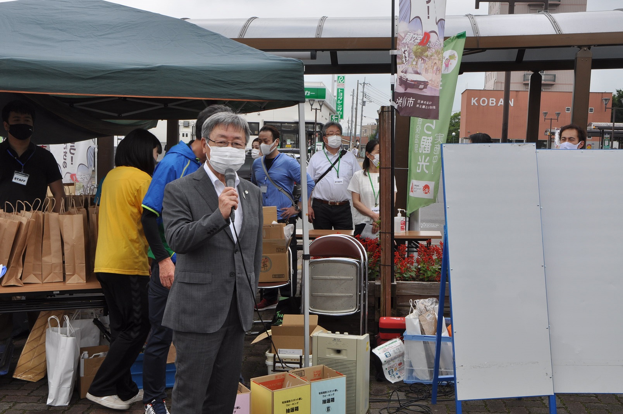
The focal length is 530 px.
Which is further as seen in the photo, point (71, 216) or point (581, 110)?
point (581, 110)

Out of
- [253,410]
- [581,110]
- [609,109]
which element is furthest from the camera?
[609,109]

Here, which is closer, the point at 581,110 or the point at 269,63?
the point at 269,63

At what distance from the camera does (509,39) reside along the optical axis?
7.91 metres

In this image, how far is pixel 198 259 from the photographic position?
8.38 ft

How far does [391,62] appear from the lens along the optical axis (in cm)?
519

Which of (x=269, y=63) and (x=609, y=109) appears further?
(x=609, y=109)

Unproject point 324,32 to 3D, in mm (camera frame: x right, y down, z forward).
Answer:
(205, -2751, 8297)

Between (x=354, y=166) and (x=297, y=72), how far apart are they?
344 centimetres

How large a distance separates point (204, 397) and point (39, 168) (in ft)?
11.6

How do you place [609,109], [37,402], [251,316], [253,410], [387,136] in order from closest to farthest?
[251,316] < [253,410] < [37,402] < [387,136] < [609,109]

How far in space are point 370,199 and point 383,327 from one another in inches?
90.9

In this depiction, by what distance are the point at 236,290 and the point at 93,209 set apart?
2389 mm

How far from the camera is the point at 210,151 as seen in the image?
8.54ft

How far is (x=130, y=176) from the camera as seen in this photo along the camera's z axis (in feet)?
12.1

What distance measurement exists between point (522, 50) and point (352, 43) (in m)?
3.23

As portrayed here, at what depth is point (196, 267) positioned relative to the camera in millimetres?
2553

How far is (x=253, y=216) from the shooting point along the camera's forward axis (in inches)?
110

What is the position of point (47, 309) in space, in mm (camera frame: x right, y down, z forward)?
(-2084, 810, 4160)

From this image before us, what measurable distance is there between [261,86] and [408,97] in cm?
185

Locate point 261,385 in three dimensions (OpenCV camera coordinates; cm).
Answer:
(-32, 113, 331)

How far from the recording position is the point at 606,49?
8.99m

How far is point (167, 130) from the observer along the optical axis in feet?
30.2
